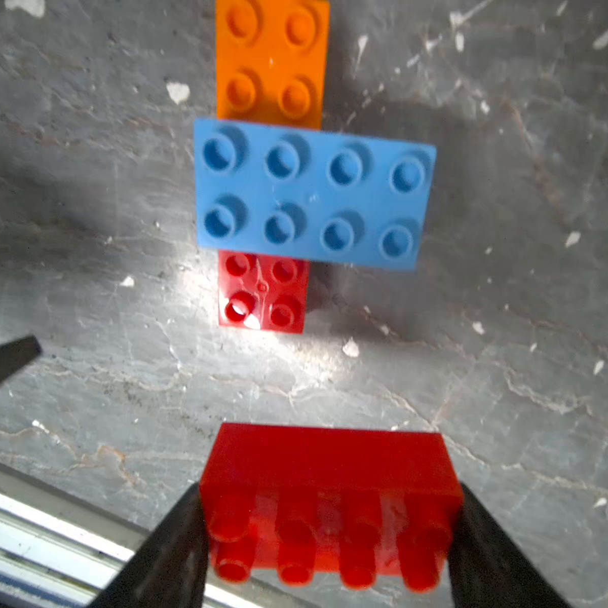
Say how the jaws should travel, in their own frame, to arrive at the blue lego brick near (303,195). 0.4 inches to the left, 2.8 inches up, 1.3 inches forward.
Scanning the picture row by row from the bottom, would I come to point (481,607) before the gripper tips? Yes.
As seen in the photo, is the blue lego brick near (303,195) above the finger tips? Yes.
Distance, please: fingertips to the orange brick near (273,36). 4.9 inches.
